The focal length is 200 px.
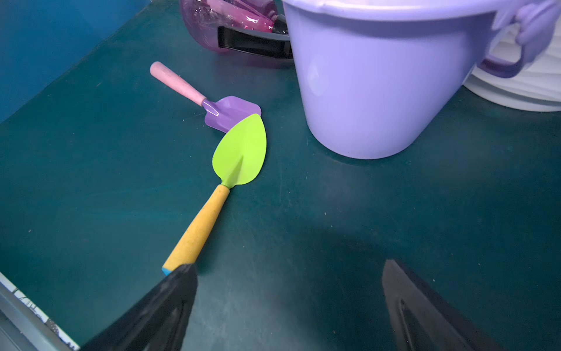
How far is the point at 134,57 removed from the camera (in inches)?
19.66

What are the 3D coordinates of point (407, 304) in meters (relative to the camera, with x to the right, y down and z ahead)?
(0.051, 0.051, 0.079)

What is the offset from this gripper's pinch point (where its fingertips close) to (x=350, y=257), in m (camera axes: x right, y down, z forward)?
(0.069, 0.038, 0.114)

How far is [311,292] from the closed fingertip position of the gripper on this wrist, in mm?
125

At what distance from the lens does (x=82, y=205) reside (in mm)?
291

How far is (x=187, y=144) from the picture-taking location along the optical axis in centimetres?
32.1

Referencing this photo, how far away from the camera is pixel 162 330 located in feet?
0.259

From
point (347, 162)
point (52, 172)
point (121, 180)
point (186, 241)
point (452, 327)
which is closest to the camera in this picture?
point (452, 327)

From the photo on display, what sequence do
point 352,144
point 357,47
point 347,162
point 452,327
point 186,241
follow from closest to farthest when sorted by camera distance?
point 452,327 → point 357,47 → point 186,241 → point 352,144 → point 347,162

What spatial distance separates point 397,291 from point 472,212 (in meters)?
0.204

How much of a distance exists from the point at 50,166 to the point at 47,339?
0.264 metres

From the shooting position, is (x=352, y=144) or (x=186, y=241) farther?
(x=352, y=144)

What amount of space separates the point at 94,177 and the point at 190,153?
16.0cm

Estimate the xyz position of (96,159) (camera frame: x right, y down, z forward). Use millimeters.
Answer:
(-313, -14, 334)

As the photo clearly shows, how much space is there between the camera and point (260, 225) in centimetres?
23.9

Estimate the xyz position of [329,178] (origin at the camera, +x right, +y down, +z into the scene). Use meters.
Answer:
(0.064, 0.012, 0.258)

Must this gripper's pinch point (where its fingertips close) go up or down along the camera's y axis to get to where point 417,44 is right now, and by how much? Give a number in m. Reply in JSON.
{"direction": "up", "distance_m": 0.122}

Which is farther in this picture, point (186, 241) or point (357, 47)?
point (186, 241)

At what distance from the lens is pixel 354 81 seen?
16.2cm

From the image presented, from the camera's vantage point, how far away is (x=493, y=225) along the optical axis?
20.5 cm

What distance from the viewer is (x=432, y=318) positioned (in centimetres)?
6.6

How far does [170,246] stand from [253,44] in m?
0.297

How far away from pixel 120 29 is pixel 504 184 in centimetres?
92.1

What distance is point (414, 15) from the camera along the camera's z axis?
0.340ft

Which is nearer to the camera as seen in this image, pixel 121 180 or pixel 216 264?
pixel 216 264

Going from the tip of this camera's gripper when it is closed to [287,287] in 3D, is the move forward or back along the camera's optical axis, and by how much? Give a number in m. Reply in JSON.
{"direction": "forward", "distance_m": 0.108}

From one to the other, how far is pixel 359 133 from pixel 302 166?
8.6 centimetres
